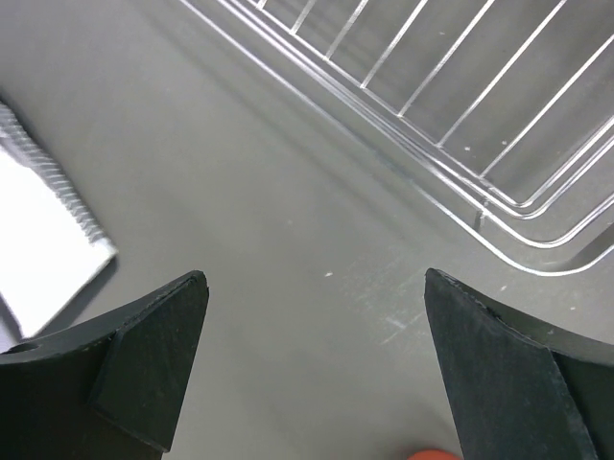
1. Checking: how far is the spot at pixel [263, 392] from my camera right now? (in inches) Leave out the unit.
12.8
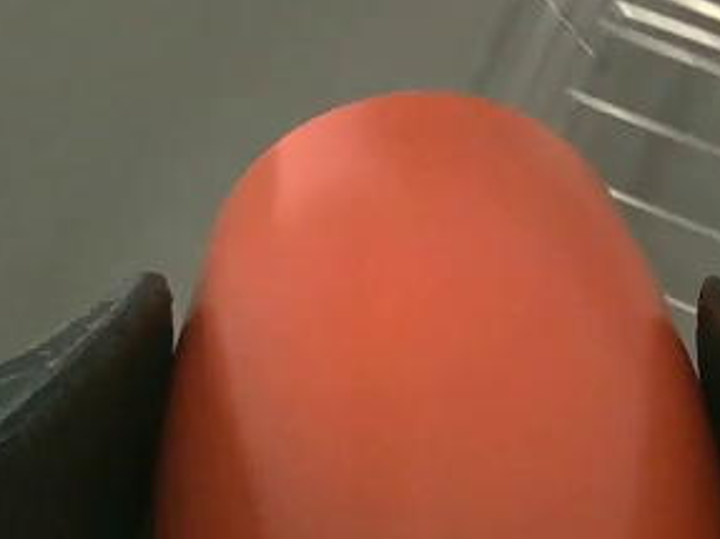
2. Checking: how far is the spot at pixel [322, 460] from my camera right now? (in inches) Leave out the unit.
4.1
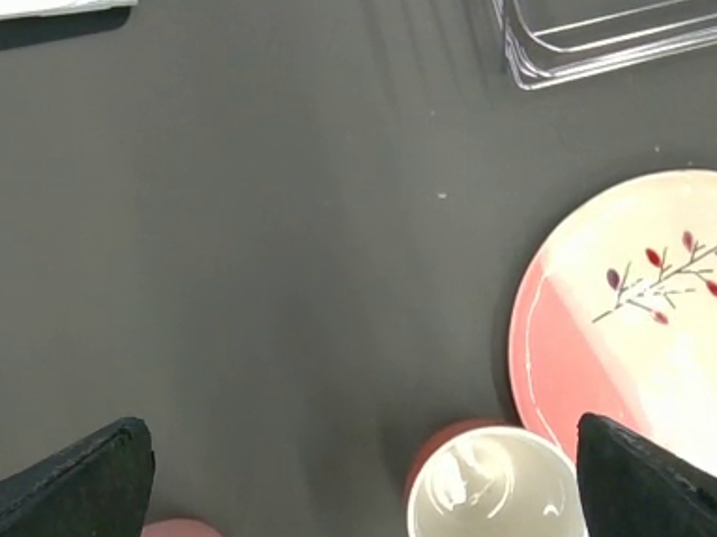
3. Checking: how far is the spot at pixel [130, 174] from my camera right now? (in inches) Leave out the unit.
17.3
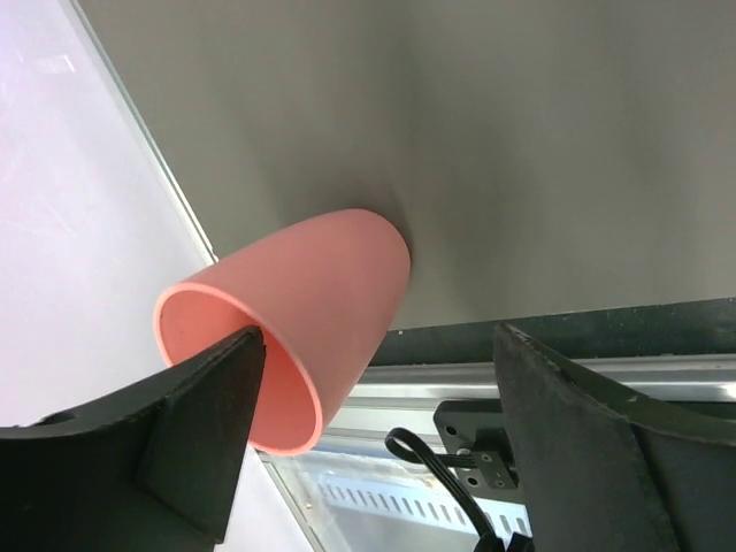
4. Checking: how far is the spot at pixel [201, 64] from my camera right now? (in inches) Leave out the unit.
9.2
